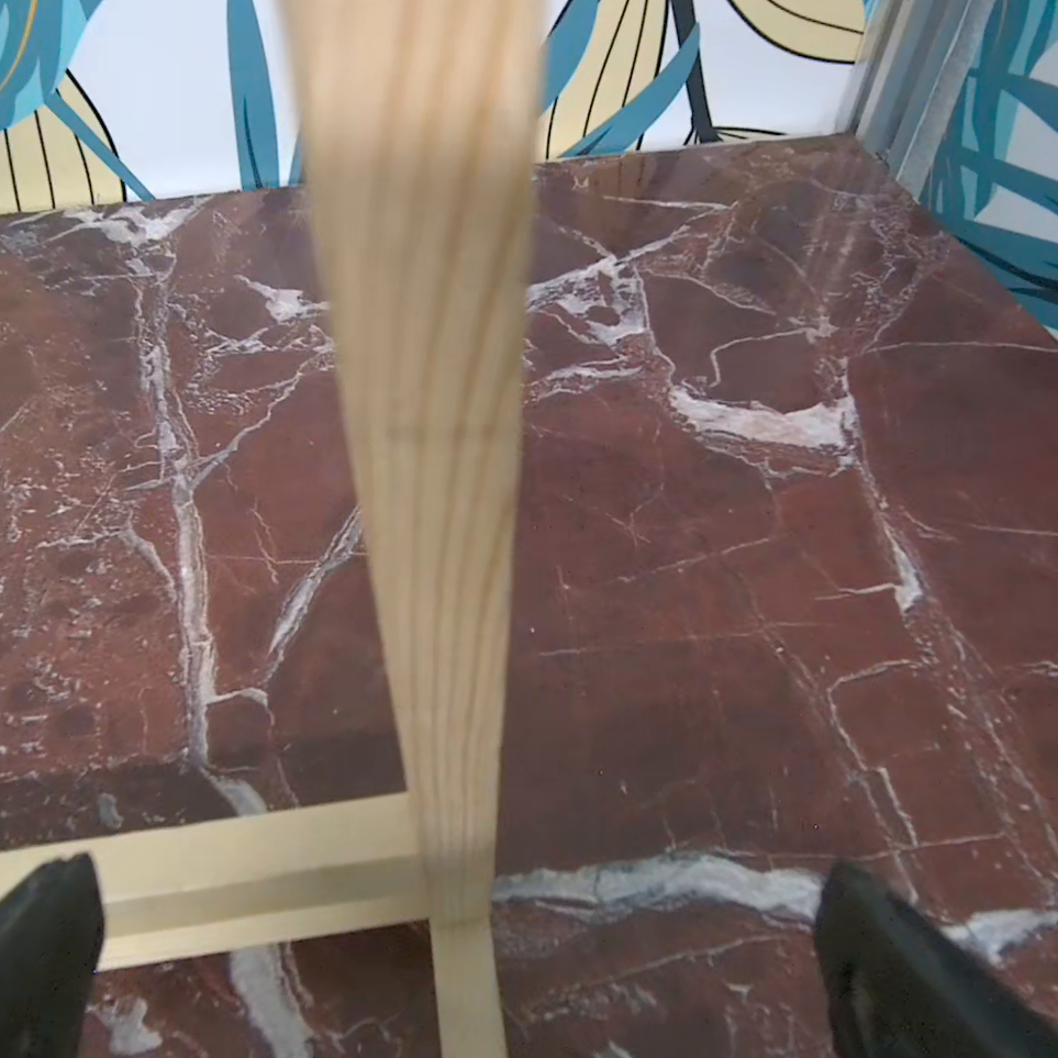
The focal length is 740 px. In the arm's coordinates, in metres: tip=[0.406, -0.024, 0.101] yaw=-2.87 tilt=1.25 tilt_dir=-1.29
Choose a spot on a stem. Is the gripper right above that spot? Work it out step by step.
Stem: at (699, 103)
Going straight down, the gripper lands at: (455, 1015)
Error right in the picture ~ 0.142 m
Error up in the picture ~ 0.409 m
Picture right, in the arm's axes = (cos(yaw), sin(yaw)) = (cos(-2.87), sin(-2.87)) = (-0.963, -0.268)
Picture up, in the arm's axes = (-sin(yaw), cos(yaw)) = (0.268, -0.963)
Move = error right * picture right + error up * picture up = 0.142 * (-0.963, -0.268) + 0.409 * (0.268, -0.963) = (-0.027, -0.432) m
Goal = tip + move = (0.406, -0.024) + (-0.027, -0.432) = (0.379, -0.456) m
Length of the move = sqrt((-0.027)**2 + (-0.432)**2) = 0.433 m
Lined up (within 0.02 m)? 0.433 >= 0.02, so no
